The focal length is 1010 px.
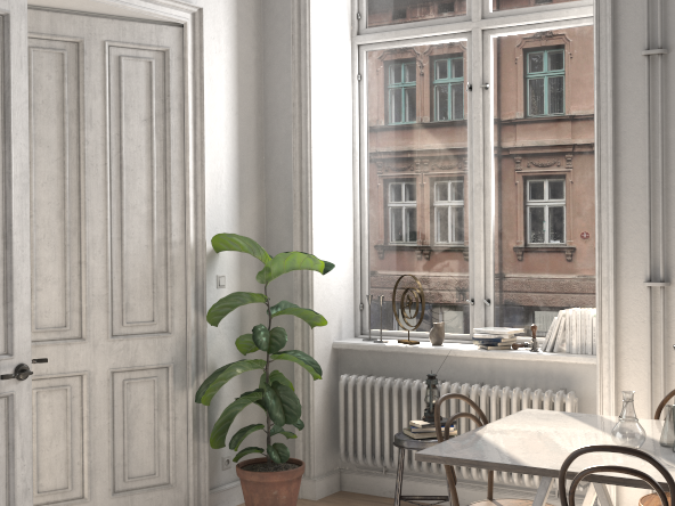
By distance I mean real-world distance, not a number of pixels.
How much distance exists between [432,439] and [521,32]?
2.43 metres

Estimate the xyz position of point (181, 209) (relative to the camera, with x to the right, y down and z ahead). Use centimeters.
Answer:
(-88, -25, 576)

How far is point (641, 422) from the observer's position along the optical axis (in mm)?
4409

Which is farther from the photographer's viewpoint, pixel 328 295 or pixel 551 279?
pixel 328 295

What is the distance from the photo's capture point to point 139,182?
5.64m

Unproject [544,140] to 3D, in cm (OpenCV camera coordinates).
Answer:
(121, -66, 587)

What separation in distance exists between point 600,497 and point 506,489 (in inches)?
69.7

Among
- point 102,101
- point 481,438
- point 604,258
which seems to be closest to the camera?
point 481,438

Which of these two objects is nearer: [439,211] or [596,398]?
[596,398]

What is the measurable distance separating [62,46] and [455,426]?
301 centimetres

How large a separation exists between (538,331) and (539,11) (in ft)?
6.14

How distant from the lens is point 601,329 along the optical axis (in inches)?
204

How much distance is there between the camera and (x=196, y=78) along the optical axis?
5.80 meters

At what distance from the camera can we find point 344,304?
6.47 meters

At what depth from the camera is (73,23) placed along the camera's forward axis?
5.41 meters

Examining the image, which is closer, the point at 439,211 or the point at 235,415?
the point at 235,415

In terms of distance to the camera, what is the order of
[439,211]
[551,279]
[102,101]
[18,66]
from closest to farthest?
[18,66]
[102,101]
[551,279]
[439,211]

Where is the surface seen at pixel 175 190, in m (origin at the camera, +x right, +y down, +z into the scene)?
(-0.91, -0.35, 5.74)

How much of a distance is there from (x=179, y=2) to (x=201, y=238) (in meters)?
1.33

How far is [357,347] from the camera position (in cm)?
625

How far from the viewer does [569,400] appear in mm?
5388

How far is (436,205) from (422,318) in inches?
28.7

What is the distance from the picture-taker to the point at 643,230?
5052 mm
